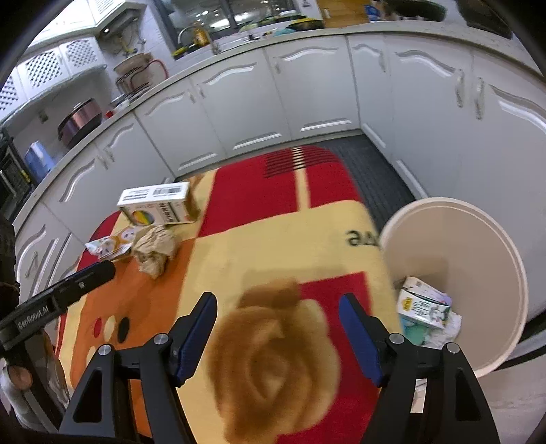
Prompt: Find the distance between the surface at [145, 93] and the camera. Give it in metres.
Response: Approx. 0.881 m

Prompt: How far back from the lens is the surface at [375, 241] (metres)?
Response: Approx. 0.181 m

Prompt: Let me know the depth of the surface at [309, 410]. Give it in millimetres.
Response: Approx. 110 mm

